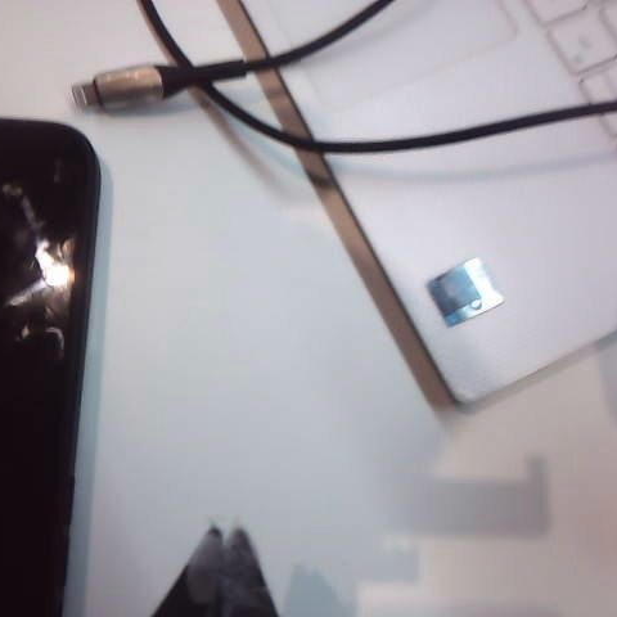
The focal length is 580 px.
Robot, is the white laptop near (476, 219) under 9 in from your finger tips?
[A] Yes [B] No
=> [A]
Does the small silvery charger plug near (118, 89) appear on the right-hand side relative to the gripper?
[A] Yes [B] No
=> [B]
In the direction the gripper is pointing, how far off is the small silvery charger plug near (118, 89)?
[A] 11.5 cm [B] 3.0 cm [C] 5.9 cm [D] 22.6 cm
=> [A]
